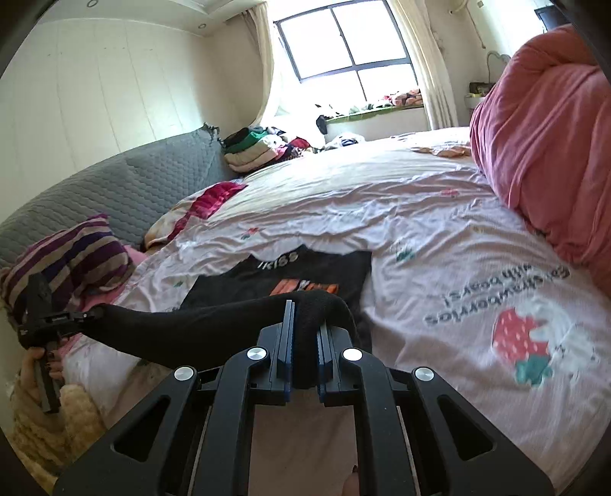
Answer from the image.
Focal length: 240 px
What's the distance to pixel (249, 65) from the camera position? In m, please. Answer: approx. 2.24m
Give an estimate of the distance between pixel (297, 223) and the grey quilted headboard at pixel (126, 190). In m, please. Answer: approx. 1.09m
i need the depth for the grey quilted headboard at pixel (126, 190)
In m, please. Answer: approx. 1.03m
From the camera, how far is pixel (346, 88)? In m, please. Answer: approx. 2.77m
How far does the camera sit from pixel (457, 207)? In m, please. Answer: approx. 0.45m
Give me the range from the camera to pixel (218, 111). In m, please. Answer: approx. 2.29m
